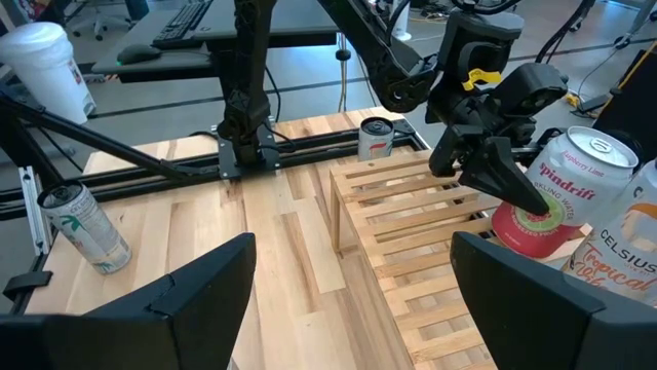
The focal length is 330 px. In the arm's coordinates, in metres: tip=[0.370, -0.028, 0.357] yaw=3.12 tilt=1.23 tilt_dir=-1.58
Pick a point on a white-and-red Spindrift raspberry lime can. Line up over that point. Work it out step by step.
White-and-red Spindrift raspberry lime can: pixel (550, 190)
Spot straight below the gripper: below the image
Gap right in the image ≈ 0.178 m
Gap up in the image ≈ 0.140 m
Image right, in the arm's axes = (cos(yaw), sin(yaw)) = (cos(3.12), sin(3.12)) = (-1.000, 0.022)
Image up, in the arm's axes = (-sin(yaw), cos(yaw)) = (-0.022, -1.000)
Move = gap right × image right + gap up × image up = 0.178 × (-1.000, 0.022) + 0.140 × (-0.022, -1.000) = (-0.181, -0.136) m
Goal = tip + move = (0.370, -0.028) + (-0.181, -0.136) = (0.189, -0.164) m
Distance to move = √((-0.181)² + (-0.136)²) = 0.226 m
Lined up before the move (within 0.02 m)? 0.226 ≥ 0.02, so no
